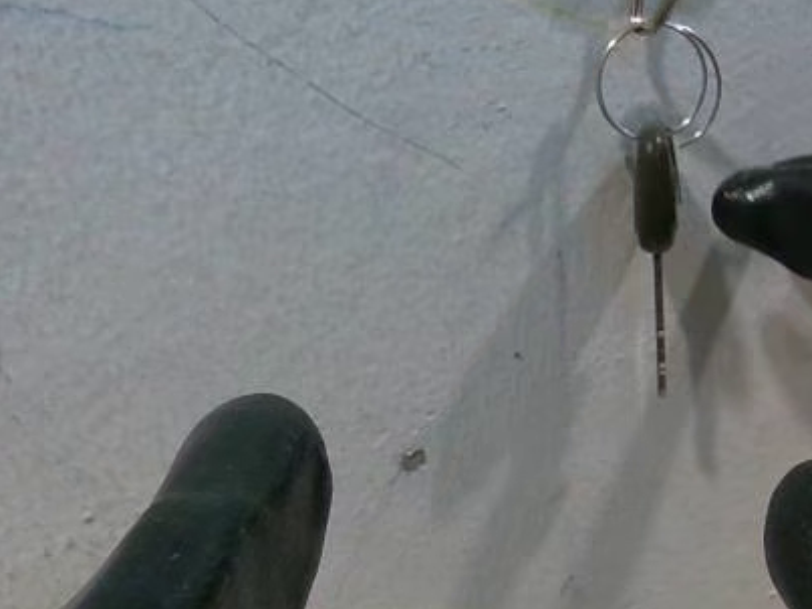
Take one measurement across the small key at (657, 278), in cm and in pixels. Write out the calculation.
Actual size: about 7.9 cm
Edges: (657, 124), (657, 388)
Size in pixels = 388 - 124 = 264 px
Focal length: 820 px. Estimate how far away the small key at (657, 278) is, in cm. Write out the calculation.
Depth = focal length * actual size / size in pixels = 820 * 7.9 / 264 = 24.5 cm
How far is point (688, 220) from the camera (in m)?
0.240
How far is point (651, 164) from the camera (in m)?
0.224
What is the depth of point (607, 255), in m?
0.232
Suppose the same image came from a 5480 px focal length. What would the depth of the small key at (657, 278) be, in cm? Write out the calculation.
Depth = focal length * actual size / size in pixels = 5480 * 7.9 / 264 = 164.0 cm
